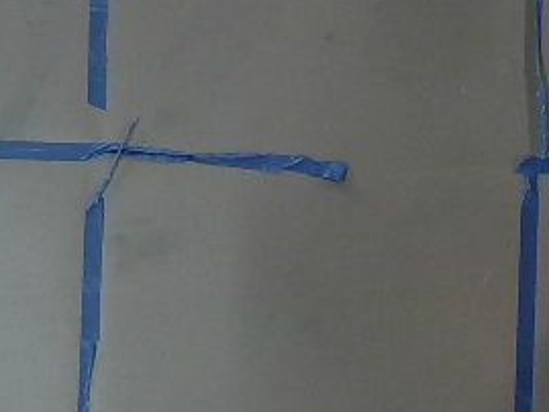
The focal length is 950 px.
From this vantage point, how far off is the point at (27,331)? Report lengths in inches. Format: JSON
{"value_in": 20.4}
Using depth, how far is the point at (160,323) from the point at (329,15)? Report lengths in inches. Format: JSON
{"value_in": 7.5}
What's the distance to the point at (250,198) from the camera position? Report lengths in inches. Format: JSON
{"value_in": 20.3}
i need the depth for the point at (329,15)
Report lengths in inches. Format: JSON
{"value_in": 20.0}
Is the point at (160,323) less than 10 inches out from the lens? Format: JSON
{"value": false}
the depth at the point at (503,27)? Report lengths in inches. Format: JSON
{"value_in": 20.2}
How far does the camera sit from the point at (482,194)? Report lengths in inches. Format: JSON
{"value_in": 20.4}
